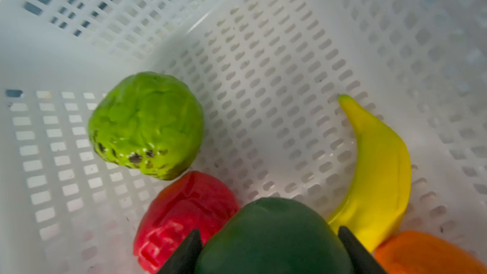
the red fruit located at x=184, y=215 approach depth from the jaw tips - 2cm
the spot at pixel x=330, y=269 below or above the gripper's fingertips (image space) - below
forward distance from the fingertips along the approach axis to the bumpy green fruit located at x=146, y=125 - 5cm
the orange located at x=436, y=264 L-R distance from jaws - 9cm to the right
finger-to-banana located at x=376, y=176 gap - 8cm
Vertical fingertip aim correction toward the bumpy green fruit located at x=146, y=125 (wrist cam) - up
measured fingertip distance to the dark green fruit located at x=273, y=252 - 3cm
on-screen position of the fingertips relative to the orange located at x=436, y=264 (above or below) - above
